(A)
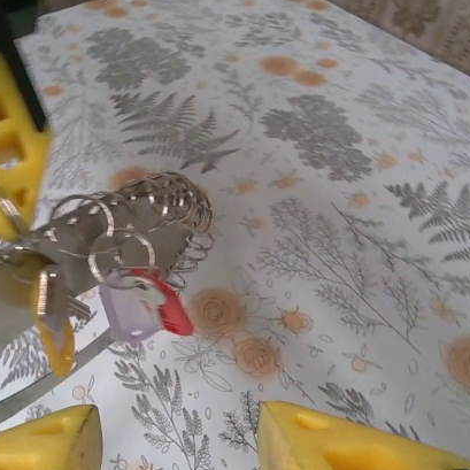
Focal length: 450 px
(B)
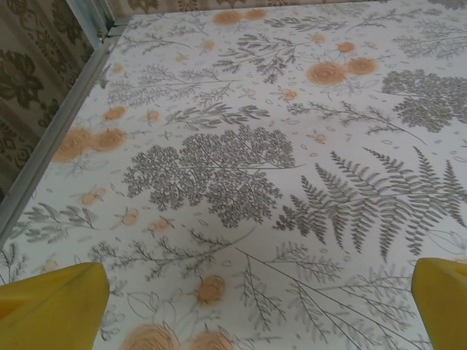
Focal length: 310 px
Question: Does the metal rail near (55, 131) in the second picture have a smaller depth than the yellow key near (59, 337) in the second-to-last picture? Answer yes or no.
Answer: No

